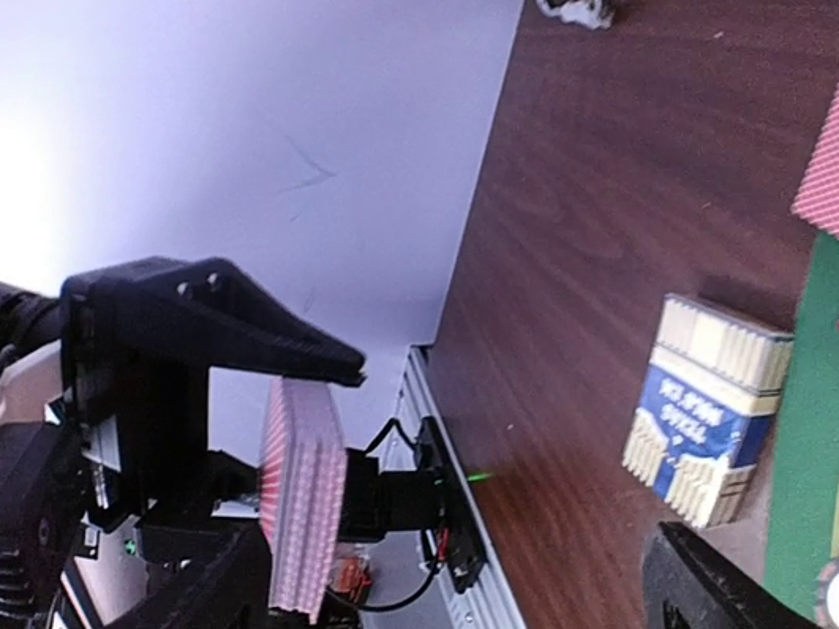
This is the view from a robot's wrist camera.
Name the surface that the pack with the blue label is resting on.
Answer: The dark brown wooden tabletop
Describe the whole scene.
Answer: A black robotic gripper on the left holds a red-and-white striped block beside a dark brown wooden table. On the table are a cream pack with a blue label, a flat green item and another red striped object at the right edge. A pale wall and a metal rail with cables run along the far side of the table.
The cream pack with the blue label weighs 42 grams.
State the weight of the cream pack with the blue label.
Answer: 42 grams
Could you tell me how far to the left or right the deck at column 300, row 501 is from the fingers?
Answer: Left 39 millimetres.
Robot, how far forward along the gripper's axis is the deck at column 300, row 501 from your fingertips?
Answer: 28 millimetres.
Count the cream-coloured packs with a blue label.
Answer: There is one.
